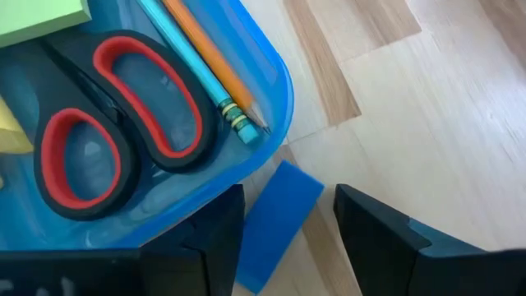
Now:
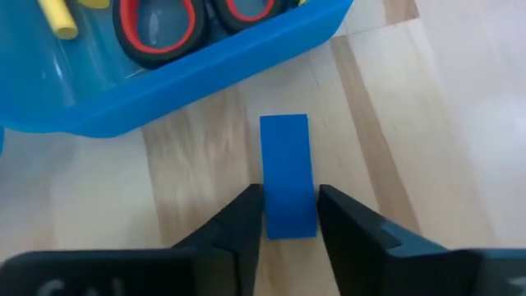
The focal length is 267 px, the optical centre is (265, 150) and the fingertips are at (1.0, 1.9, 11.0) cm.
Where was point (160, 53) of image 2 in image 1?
[85, 207]
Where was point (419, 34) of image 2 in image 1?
[364, 133]
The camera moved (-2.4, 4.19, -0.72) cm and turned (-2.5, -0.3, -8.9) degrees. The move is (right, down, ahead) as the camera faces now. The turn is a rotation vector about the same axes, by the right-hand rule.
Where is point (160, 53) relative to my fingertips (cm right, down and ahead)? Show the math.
Same point in image 1: (85, 207)
Lens distortion: small
Corrected for the turn = (85, 207) rotated by (2.5, 0.3, 8.9) degrees = (82, 167)
Disparity in y = 167 - 53 = 114 px
Pixels from centre = 167 - 150 = 17 px
Depth = (focal length × move down - pixels from centre × move ahead) / disparity = (267 × 4.19 - 17 × (-0.72)) / 114 = (1118.73 - (-12.24)) / 114 = 1130.97 / 114 = 9.9 cm
Right of the camera = (x - centre x) × depth / focal length = (160 - 265) × 9.9 / 267 = -3.9 cm
Down from the camera = (y - centre y) × depth / focal length = (53 - 150) × 9.9 / 267 = -3.6 cm
From the fingertips = (right, down, depth) - fingertips = (-3.9, -3.6, 9.9) - (1.0, 1.9, 11.0) = (-4.9, -5.5, -1.1) cm
Would the fingertips close on that exact spot? no
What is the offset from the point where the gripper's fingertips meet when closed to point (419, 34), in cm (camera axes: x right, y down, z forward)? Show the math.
Same point in image 1: (364, 133)
Lens distortion: small
Corrected for the turn = (364, 133) rotated by (2.5, 0.3, 8.9) degrees = (368, 137)
Disparity in y = 137 - 34 = 103 px
Pixels from centre = 137 - 150 = -13 px
Depth = (focal length × move down - pixels from centre × move ahead) / disparity = (267 × 4.19 - (-13) × (-0.72)) / 103 = (1118.73 - 9.36) / 103 = 1109.37 / 103 = 10.8 cm
Right of the camera = (x - centre x) × depth / focal length = (419 - 265) × 10.8 / 267 = 6.2 cm
Down from the camera = (y - centre y) × depth / focal length = (34 - 150) × 10.8 / 267 = -4.7 cm
From the fingertips = (right, down, depth) - fingertips = (6.2, -4.7, 10.8) - (1.0, 1.9, 11.0) = (5.2, -6.6, -0.2) cm
Would the fingertips close on that exact spot? no
